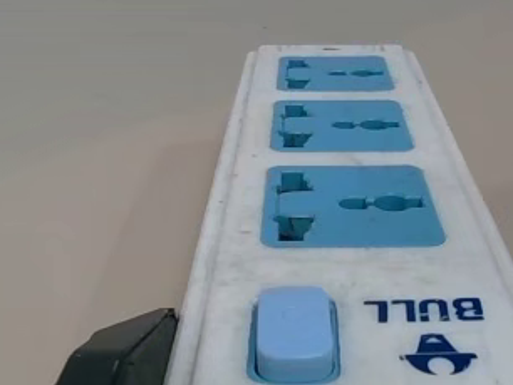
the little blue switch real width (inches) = 0.5
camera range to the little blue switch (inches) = 3.6
